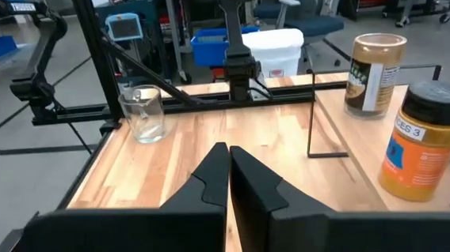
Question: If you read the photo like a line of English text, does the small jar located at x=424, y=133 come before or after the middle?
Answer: After.

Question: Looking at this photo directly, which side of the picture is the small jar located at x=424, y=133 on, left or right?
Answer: Right.

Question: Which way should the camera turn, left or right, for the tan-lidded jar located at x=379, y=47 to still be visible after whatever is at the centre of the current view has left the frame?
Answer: Right.

